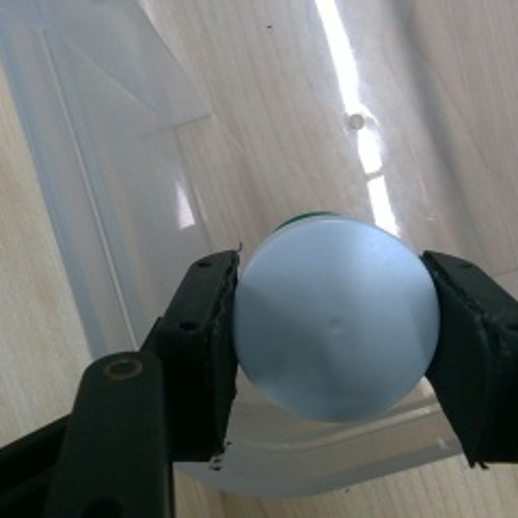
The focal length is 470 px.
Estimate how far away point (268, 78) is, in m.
0.179
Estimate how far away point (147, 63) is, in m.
0.179
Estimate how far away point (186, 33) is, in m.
0.178
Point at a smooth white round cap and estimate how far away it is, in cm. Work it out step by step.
Position in the image: (335, 331)
Edges: (336, 216), (336, 419)
Span in pixels = 419 - 216 = 203 px
True span ≈ 3.8 cm
Distance from the camera = focal length · true span / span in pixels = 470 · 3.8 / 203 = 8.8 cm
